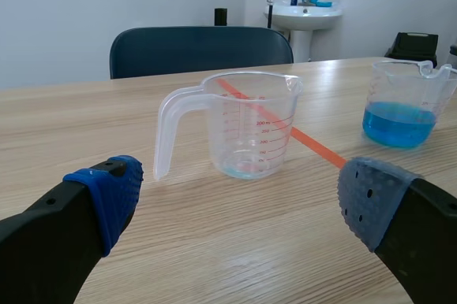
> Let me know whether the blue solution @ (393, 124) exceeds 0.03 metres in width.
yes
